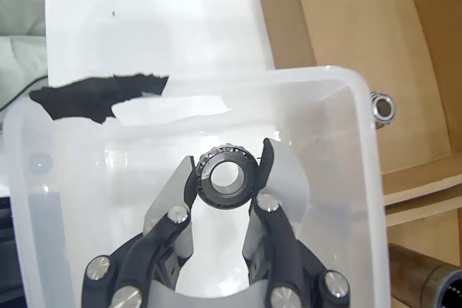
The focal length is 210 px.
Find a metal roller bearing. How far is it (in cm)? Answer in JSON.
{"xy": [225, 197], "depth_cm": 12.7}
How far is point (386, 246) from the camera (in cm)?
11.4
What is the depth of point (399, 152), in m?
0.218
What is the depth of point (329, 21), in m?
0.217
